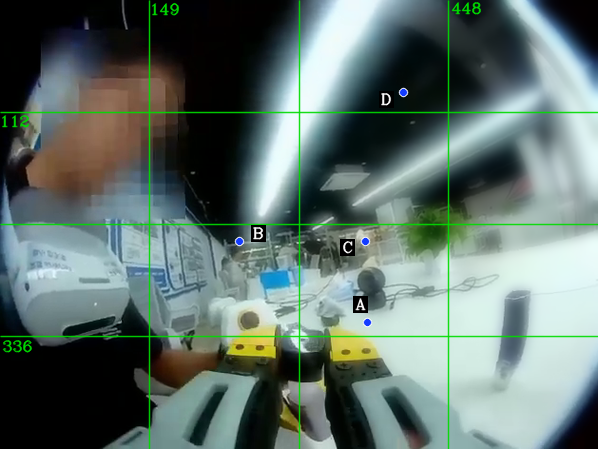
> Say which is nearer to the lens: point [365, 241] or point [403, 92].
Point [403, 92].
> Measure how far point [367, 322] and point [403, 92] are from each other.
About 2.69 meters.
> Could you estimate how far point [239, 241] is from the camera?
About 5.84 meters.
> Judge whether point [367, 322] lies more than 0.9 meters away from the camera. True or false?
False.
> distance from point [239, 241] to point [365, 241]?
About 3.60 meters.
